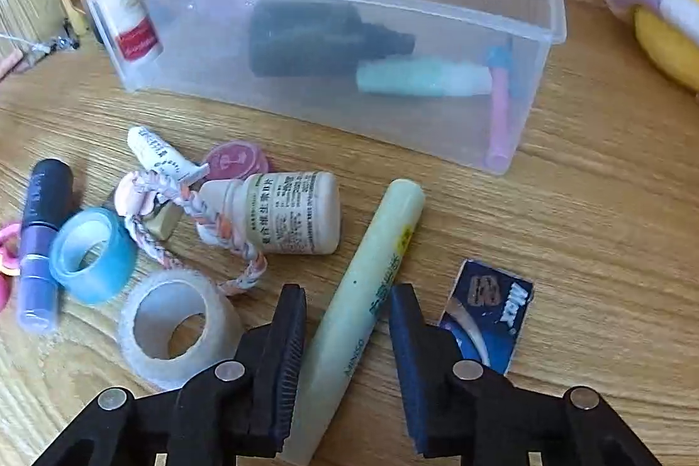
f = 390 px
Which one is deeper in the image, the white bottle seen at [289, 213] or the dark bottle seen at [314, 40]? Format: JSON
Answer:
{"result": "dark bottle"}
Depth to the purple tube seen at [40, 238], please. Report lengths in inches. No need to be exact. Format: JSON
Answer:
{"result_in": 5}
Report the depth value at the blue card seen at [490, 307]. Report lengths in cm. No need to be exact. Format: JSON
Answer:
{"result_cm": 12}
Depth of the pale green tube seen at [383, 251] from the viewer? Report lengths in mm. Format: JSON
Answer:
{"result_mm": 127}
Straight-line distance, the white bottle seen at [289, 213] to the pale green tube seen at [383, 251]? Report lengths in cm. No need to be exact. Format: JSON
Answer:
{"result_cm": 3}
